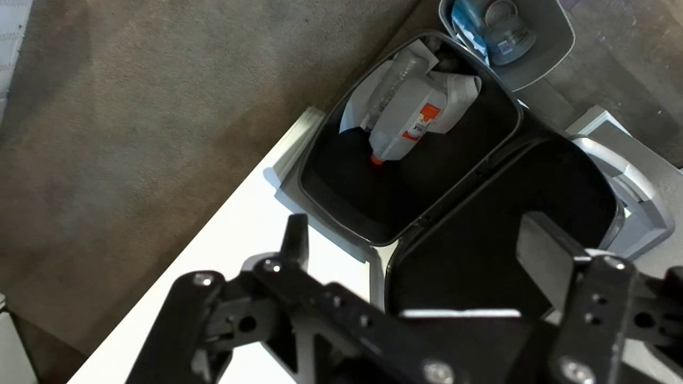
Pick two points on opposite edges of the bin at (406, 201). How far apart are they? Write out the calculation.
Physical size ≈ 37.5 cm
Opposite edges: (390, 263), (525, 113)
Size in the image = √((525 - 390)² + (263 - 113)²) = 202 px
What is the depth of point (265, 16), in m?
1.163
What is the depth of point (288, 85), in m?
1.249
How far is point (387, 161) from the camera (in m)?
1.066
